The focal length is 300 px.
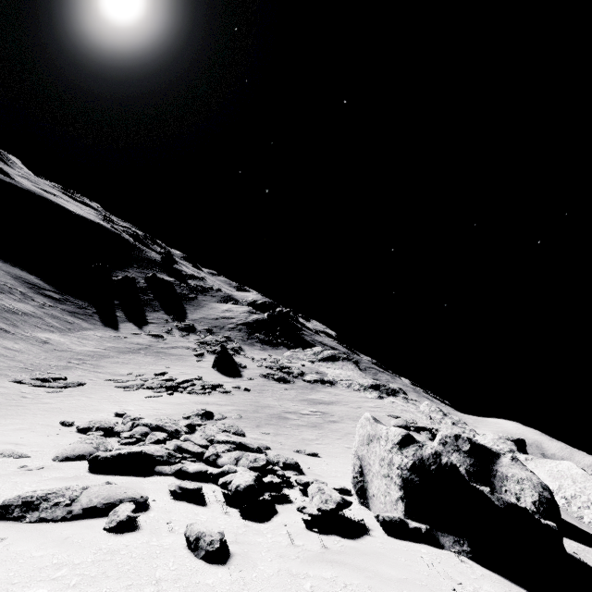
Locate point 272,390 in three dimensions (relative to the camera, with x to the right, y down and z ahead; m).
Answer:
(-1.88, 7.56, 23.59)

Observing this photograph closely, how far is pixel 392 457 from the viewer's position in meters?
6.10

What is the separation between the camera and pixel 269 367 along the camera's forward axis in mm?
30656

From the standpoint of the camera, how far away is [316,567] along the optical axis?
3.89 meters

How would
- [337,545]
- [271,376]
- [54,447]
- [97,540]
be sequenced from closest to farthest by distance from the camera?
[97,540]
[337,545]
[54,447]
[271,376]

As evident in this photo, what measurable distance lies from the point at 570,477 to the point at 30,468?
18848 millimetres

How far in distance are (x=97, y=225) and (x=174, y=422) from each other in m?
73.5

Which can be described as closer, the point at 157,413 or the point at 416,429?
the point at 157,413

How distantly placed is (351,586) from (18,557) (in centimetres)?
396

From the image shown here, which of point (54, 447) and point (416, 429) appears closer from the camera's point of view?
point (54, 447)

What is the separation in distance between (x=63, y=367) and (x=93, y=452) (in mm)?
17751

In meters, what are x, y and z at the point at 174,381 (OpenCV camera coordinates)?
(-8.81, 6.20, 21.44)

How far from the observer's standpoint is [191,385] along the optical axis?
2112cm

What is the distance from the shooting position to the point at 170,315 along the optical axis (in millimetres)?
44562

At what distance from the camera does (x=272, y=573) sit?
3654mm

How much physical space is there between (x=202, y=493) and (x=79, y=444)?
4567 mm

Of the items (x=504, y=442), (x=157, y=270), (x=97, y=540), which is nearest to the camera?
(x=97, y=540)

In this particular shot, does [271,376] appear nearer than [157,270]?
Yes

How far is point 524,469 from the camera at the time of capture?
8359mm

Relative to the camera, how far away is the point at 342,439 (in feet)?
49.8

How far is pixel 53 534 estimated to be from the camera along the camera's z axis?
4062mm

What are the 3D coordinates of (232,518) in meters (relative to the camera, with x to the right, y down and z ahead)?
(-1.14, 3.99, 5.31)

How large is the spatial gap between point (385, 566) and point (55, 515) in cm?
489
